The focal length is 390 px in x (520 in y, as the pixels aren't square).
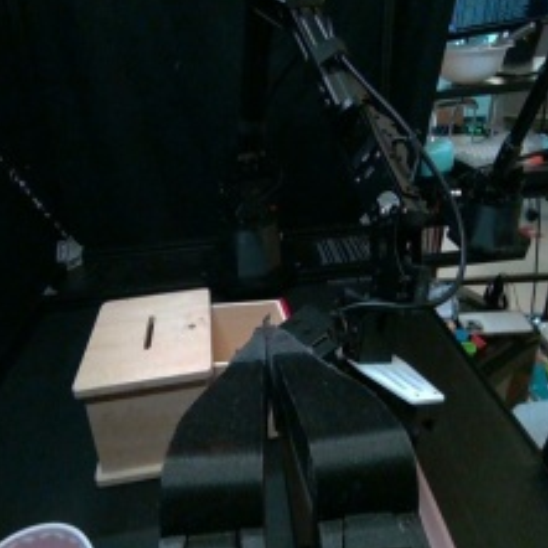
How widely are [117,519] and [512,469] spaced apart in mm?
457

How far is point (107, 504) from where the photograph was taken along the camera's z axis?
43.9 centimetres

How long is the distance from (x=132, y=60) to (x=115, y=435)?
66.8 cm

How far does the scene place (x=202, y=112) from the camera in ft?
3.016

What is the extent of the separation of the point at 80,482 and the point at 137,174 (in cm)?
61.9

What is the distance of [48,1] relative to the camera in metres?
0.806

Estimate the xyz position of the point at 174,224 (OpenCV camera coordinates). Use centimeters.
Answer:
(-25.6, -9.5, 99.5)

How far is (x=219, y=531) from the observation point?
69 millimetres

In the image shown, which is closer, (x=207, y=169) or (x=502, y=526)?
(x=502, y=526)

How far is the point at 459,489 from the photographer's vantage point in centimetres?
43.9

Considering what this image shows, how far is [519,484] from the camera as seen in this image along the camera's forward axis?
1.455ft

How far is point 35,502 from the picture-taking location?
44.3 cm

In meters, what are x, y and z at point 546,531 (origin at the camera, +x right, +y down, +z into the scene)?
(0.279, 0.199, 0.402)

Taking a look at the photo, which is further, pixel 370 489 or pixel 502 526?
pixel 502 526

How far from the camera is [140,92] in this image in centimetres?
89.0

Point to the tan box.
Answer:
(154, 375)

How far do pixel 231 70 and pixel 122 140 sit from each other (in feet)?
0.941

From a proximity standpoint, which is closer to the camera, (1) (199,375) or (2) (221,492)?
(2) (221,492)
